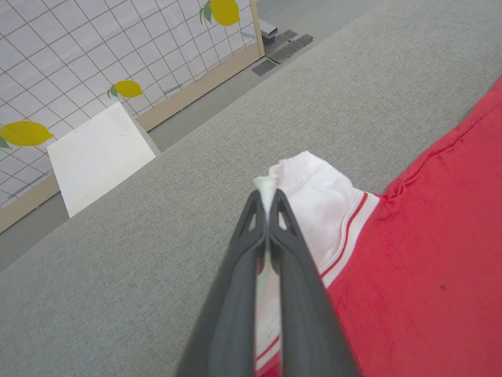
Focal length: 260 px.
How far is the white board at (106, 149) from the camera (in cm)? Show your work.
Actual span ≈ 23.6 cm
Edge pixels: (58, 182), (141, 126)
Span in pixels = √((141 − 58)² + (182 − 126)²) = 100 px
Distance from the camera = focal length × actual span / span in pixels = 260 × 23.6 / 100 = 61.4 cm
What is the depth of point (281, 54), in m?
0.894
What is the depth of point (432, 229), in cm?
19.3
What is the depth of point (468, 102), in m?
0.243
